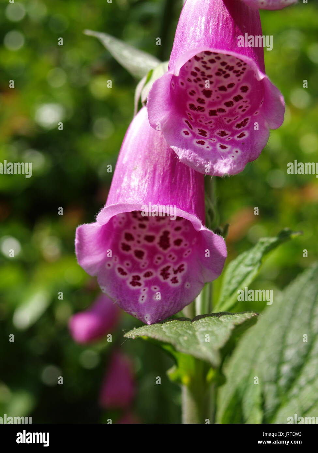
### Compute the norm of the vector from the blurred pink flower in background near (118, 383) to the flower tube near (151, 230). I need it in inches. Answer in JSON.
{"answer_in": 6.2}

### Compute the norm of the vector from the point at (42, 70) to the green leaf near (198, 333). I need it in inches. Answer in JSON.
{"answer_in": 9.7}

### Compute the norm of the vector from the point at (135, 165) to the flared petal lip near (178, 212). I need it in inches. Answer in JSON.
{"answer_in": 0.7}

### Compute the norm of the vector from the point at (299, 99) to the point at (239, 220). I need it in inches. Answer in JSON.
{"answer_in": 3.9}

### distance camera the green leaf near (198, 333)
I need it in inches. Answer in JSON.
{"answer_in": 5.1}

